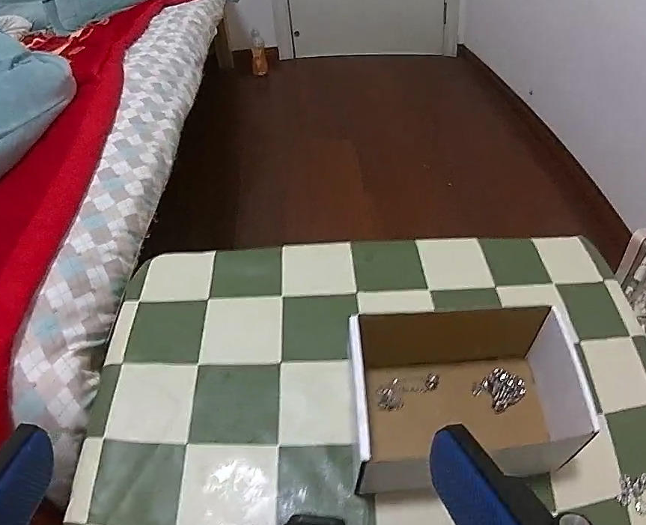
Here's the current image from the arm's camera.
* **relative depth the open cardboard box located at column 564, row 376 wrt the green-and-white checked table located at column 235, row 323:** -0.3 ft.
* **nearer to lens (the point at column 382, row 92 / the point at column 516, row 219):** The point at column 516, row 219.
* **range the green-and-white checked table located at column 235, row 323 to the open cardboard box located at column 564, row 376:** 1.0 ft.
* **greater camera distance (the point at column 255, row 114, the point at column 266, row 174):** The point at column 255, row 114.
